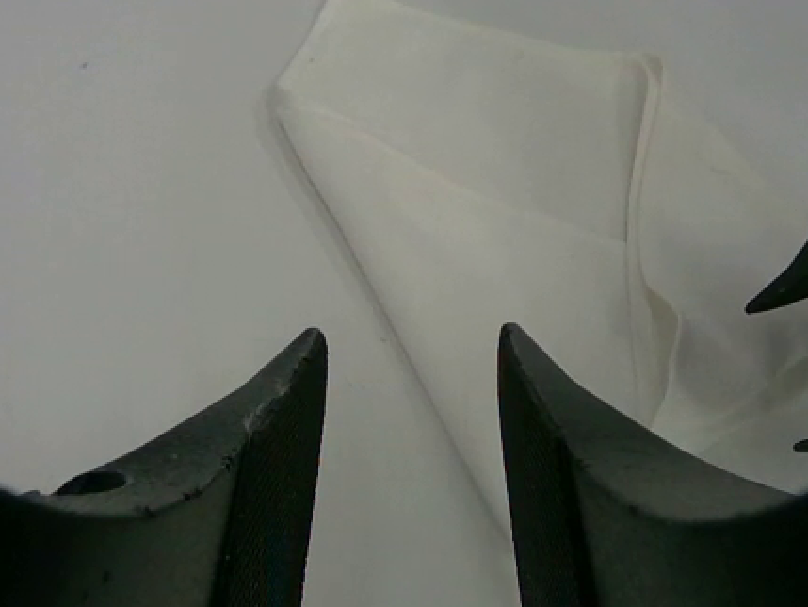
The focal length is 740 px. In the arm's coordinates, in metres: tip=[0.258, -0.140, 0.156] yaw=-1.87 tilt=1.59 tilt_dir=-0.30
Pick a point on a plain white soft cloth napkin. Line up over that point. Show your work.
Plain white soft cloth napkin: pixel (505, 180)
Spot straight below the gripper: (349, 569)
Error right in the image ≈ 0.070 m
Error up in the image ≈ 0.195 m
Image right, in the arm's axes = (cos(yaw), sin(yaw)) = (cos(-1.87), sin(-1.87)) = (-0.295, -0.956)
Image up, in the arm's axes = (-sin(yaw), cos(yaw)) = (0.956, -0.295)
Move = error right × image right + error up × image up = 0.070 × (-0.295, -0.956) + 0.195 × (0.956, -0.295) = (0.166, -0.124) m
Goal = tip + move = (0.258, -0.140) + (0.166, -0.124) = (0.424, -0.264) m
Distance to move = √(0.166² + (-0.124)²) = 0.207 m
Lined up to begin with (within 0.02 m)? 0.207 ≥ 0.02, so no
